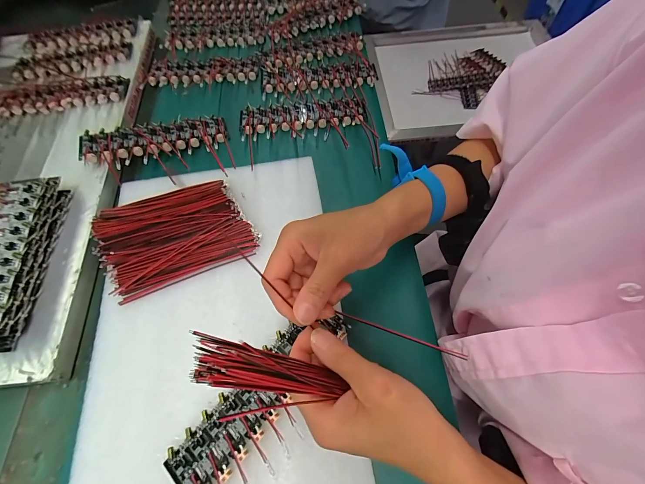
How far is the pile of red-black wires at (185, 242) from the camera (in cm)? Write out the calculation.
Edge pixels: (102, 262), (238, 207)
True size ≈ 14.5 cm
Size in the image = √((238 − 102)² + (262 − 207)²) = 147 px
Focal length ≈ 290 px
Depth = focal length × true size ÷ size in the image = 290 × 14.5 ÷ 147 = 28.6 cm
